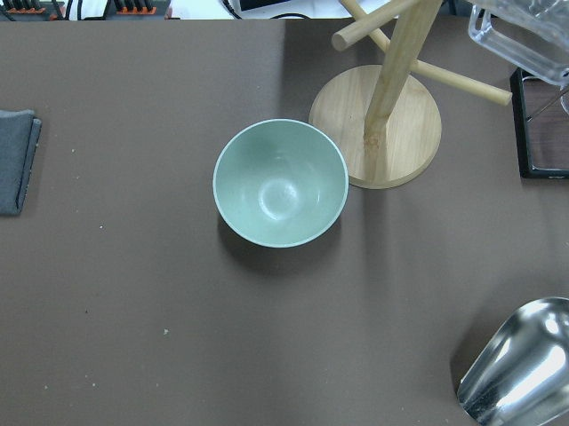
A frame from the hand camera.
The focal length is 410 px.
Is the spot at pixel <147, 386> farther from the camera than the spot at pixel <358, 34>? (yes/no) yes
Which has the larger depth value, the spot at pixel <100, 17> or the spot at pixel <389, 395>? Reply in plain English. Of the spot at pixel <100, 17> and the spot at pixel <389, 395>, the camera is farther from the spot at pixel <100, 17>.
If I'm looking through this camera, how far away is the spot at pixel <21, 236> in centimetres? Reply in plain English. Looking through the camera, the spot at pixel <21, 236> is about 46.3 cm away.
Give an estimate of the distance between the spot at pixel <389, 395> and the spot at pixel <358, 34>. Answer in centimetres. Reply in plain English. A string stretched from the spot at pixel <389, 395> to the spot at pixel <358, 34> would measure 34.3 cm.
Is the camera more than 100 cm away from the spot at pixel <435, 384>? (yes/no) no
